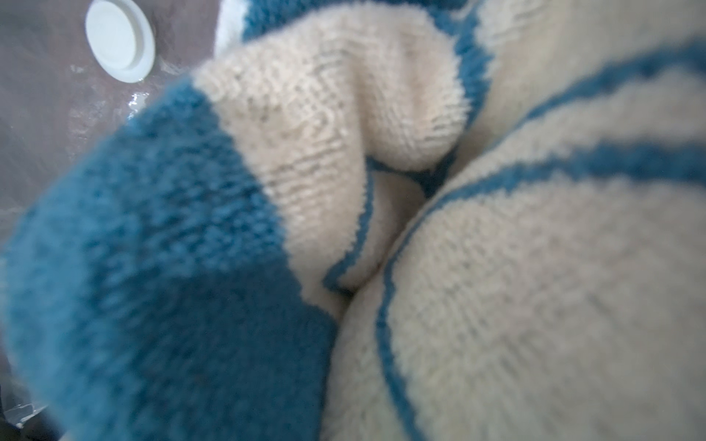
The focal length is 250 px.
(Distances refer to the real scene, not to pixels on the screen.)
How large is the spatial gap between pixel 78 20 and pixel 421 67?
319 mm

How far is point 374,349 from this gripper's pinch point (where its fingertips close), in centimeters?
4.0

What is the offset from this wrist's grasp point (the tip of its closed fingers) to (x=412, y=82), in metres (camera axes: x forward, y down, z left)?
(-0.036, -0.081, -0.015)

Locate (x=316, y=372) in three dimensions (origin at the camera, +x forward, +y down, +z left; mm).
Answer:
(66, 38, 8)

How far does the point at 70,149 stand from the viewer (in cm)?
24.7

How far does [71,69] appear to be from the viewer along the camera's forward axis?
0.225 m

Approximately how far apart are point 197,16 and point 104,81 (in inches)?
4.40

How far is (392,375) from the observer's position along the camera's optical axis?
0.056 m

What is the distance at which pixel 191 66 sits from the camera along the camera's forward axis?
0.196m

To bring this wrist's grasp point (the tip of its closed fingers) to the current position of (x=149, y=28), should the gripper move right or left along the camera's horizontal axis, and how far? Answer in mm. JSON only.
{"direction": "left", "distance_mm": 159}

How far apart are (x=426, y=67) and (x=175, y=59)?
22.8cm

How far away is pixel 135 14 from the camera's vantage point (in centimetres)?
19.8

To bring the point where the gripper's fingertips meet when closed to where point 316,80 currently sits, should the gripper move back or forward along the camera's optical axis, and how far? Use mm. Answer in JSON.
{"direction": "back", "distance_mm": 43}

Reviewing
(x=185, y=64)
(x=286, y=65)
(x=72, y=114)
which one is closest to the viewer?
(x=286, y=65)

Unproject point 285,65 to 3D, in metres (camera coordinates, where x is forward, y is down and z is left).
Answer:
(0.051, -0.030, 0.013)

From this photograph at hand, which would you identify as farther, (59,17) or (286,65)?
(59,17)

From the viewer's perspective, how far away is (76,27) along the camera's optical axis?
21.4cm

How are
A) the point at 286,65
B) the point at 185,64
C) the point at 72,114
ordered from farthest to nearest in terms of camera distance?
the point at 72,114 → the point at 185,64 → the point at 286,65

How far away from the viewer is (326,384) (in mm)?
67

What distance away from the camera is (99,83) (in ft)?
0.728

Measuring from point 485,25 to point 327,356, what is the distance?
0.280 ft

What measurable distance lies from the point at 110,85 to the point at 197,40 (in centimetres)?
10.0

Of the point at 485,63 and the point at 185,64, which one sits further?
the point at 185,64

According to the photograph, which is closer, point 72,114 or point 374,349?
point 374,349

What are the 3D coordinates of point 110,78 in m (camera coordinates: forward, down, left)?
(0.218, -0.118, 0.208)

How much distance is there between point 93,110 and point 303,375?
31.1 centimetres

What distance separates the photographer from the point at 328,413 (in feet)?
0.204
